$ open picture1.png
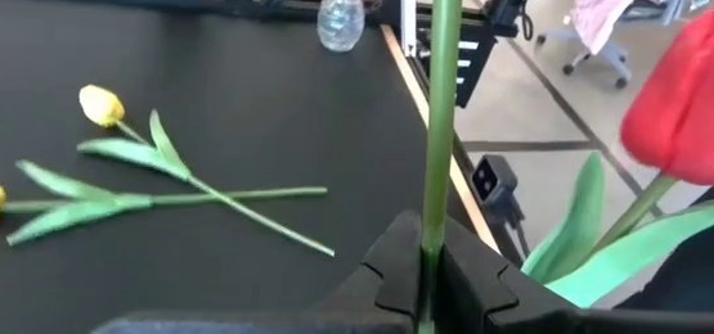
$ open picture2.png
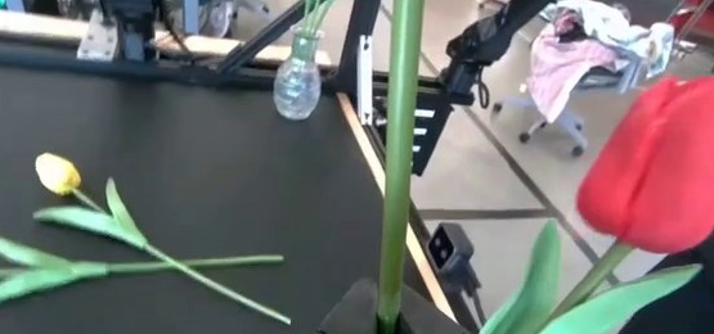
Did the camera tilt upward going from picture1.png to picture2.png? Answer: Yes.
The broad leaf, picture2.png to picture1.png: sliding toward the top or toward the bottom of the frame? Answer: Toward the top.
